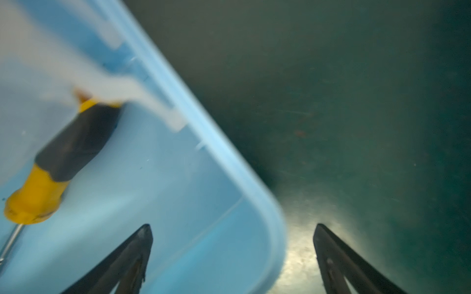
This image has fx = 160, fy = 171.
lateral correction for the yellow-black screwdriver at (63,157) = Left
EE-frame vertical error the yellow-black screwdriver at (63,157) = Up 0.03 m
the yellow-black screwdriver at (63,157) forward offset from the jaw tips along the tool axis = 0.03 m
